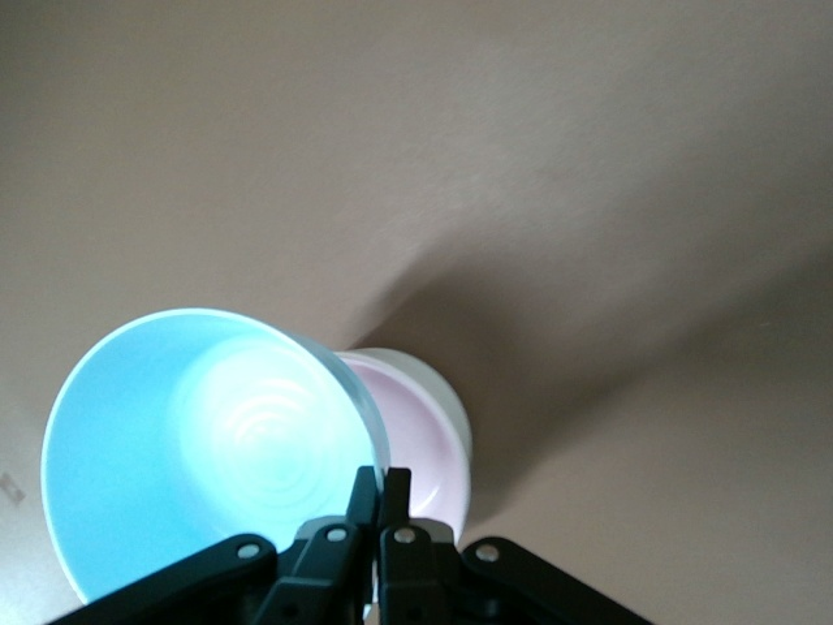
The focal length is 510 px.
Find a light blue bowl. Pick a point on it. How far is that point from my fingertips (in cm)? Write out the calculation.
Where the fingertips would meet: pixel (386, 497), depth ~ 16.4 cm
Light blue bowl: pixel (203, 426), depth ~ 19.7 cm
Ahead = object depth - fingertip depth = 19.7 - 16.4 = 3.3 cm
Right of the fingertips ~ -7.4 cm
Down from the fingertips ~ -1.6 cm
Distance = sqrt(ahead**2 + right**2 + down**2) = sqrt(3.3**2 + (-7.4)**2 + (-1.6)**2) = 8.3 cm
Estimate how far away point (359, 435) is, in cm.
18.5
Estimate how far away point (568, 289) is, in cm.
23.6
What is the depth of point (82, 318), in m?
0.365
